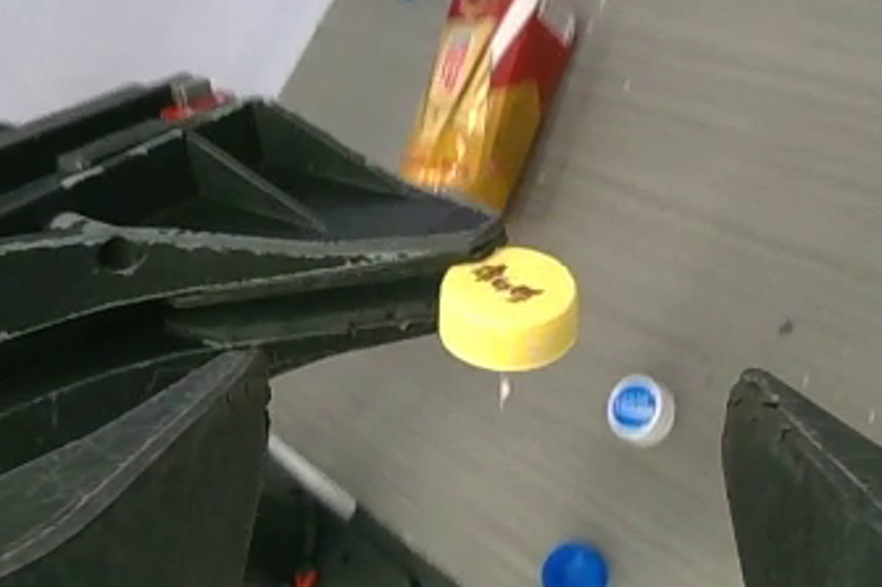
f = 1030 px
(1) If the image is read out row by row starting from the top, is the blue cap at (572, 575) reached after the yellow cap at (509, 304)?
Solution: Yes
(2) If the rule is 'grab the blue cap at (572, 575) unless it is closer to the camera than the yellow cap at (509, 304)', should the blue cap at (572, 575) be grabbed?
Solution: Yes
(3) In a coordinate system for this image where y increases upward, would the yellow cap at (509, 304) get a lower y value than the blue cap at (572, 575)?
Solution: No
